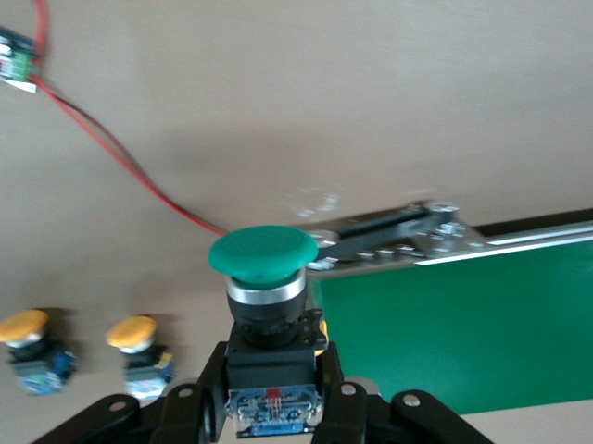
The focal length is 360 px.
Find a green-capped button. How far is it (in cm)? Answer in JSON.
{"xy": [264, 254], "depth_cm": 12.5}
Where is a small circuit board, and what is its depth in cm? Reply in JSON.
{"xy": [17, 53], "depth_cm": 25.4}
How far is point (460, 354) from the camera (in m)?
0.278
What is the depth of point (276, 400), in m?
0.134
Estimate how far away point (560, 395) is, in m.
0.291
